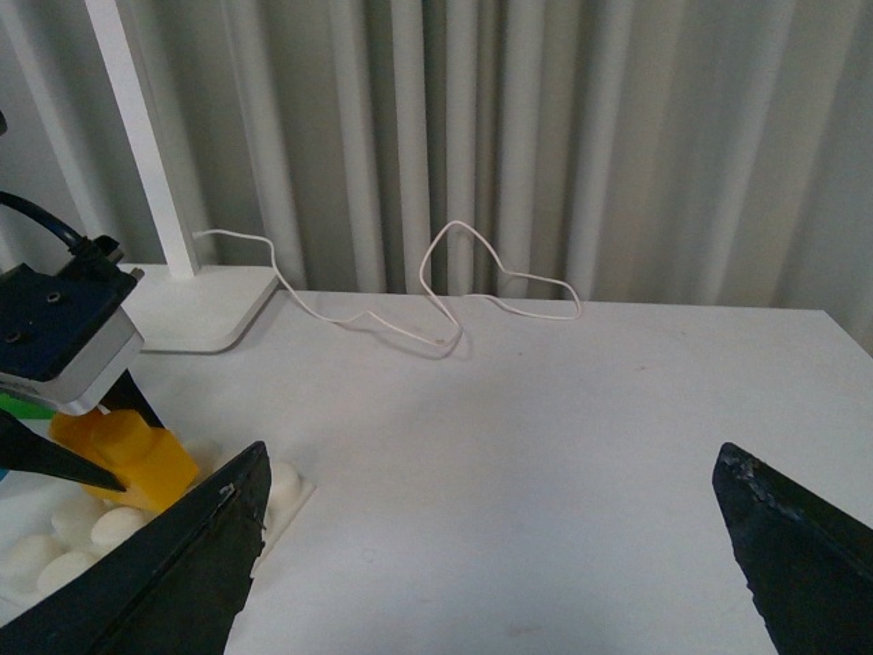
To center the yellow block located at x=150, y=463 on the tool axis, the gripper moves 6 in left and 5 in down.
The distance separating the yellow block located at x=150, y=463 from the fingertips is 10 in.
